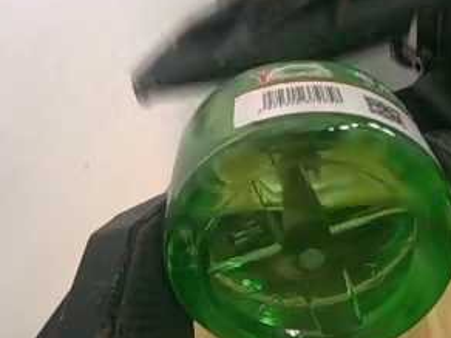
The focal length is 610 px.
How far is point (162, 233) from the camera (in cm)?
9.7
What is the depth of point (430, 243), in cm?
9.1
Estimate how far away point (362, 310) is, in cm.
9.7
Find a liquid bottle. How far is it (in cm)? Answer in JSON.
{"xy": [309, 226], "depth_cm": 9.1}
